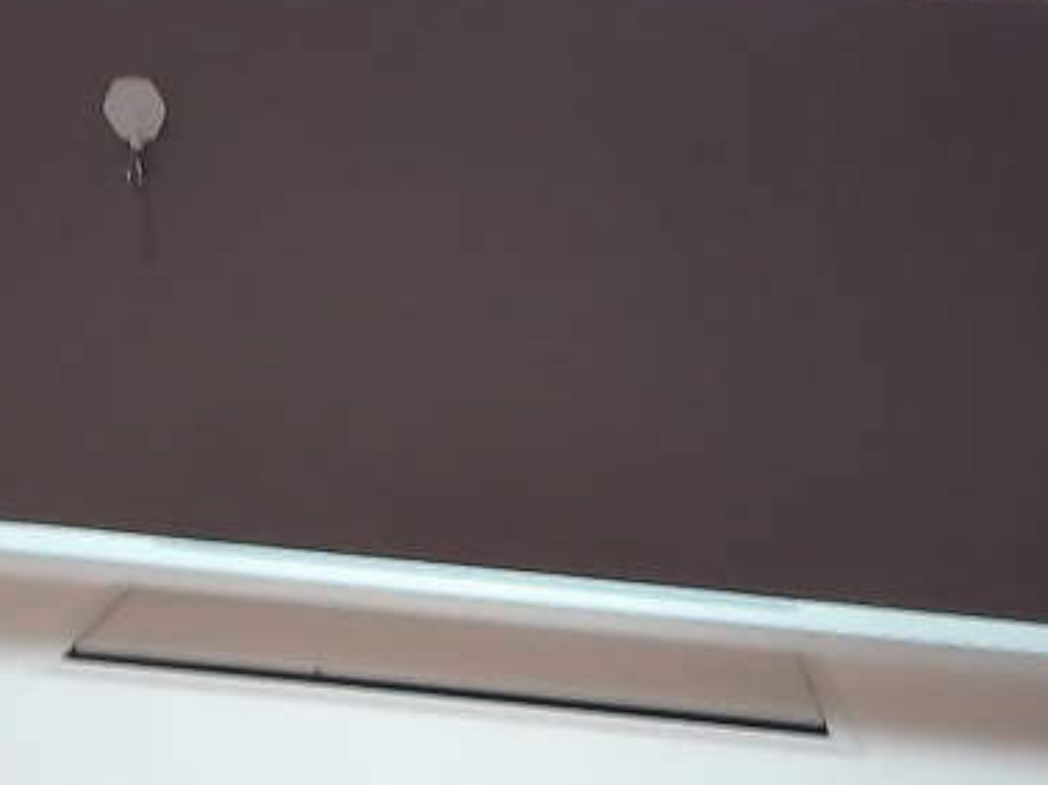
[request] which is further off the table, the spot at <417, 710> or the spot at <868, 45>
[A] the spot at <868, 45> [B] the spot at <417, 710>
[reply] [A] the spot at <868, 45>
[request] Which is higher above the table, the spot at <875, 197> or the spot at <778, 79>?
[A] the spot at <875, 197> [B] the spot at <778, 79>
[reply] [B] the spot at <778, 79>
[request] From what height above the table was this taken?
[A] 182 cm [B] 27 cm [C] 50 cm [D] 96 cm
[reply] [B] 27 cm
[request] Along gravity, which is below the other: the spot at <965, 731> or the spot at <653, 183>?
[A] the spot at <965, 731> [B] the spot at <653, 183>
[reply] [A] the spot at <965, 731>
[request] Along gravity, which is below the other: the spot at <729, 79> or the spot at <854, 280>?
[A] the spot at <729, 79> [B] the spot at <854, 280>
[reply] [B] the spot at <854, 280>
